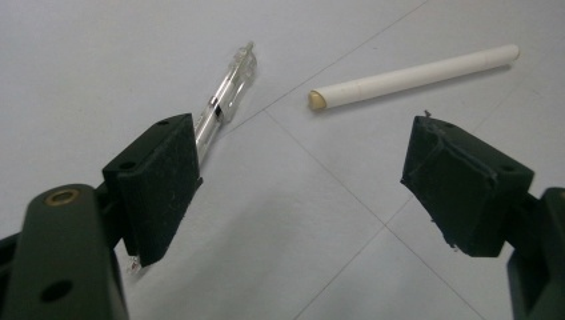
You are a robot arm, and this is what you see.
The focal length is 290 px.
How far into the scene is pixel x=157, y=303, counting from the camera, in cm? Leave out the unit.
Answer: 12.0
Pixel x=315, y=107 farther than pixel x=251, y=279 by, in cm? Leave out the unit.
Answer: 4.1
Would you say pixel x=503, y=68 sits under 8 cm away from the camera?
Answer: no
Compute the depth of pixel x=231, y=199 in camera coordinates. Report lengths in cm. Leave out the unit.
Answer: 14.4
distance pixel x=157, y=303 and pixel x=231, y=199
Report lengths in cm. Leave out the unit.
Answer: 5.4
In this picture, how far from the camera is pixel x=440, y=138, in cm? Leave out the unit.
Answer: 8.4
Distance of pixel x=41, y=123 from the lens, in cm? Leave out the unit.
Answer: 16.1
